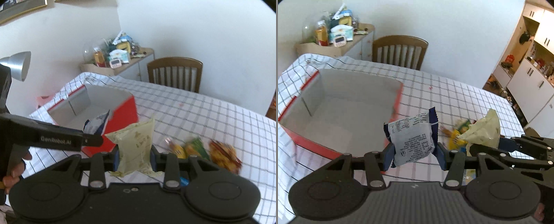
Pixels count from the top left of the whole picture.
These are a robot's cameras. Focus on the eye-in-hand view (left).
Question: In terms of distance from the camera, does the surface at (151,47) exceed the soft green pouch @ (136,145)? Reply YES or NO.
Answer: YES.

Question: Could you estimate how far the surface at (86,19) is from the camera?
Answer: The z-distance from the camera to the surface at (86,19) is 74.6 cm.

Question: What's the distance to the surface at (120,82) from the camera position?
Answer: The depth of the surface at (120,82) is 71.1 cm.

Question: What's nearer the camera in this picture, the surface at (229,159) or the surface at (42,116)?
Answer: In the depth comparison of the surface at (229,159) and the surface at (42,116), the closer one is the surface at (229,159).

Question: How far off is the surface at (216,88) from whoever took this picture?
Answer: From where the picture was taken, the surface at (216,88) is about 101.3 cm away.

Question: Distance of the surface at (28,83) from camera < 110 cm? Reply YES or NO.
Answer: YES.

